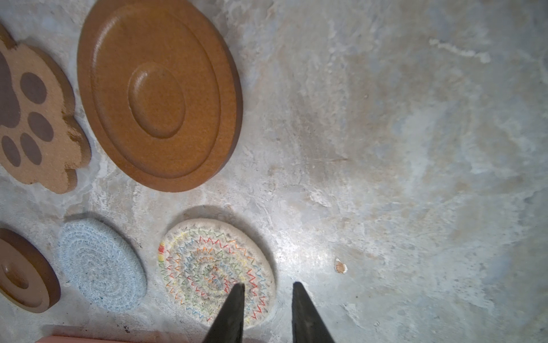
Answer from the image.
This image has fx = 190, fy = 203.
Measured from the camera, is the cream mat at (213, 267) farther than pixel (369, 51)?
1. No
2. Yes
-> 2.
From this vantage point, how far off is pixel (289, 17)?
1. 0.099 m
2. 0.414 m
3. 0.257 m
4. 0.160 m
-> 1.
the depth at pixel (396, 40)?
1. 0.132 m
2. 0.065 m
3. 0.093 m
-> 3.
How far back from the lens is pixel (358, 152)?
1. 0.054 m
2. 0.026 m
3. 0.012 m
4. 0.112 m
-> 4.
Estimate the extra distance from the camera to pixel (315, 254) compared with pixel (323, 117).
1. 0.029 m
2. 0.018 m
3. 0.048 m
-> 1.
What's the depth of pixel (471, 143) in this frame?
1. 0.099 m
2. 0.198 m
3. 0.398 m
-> 1.
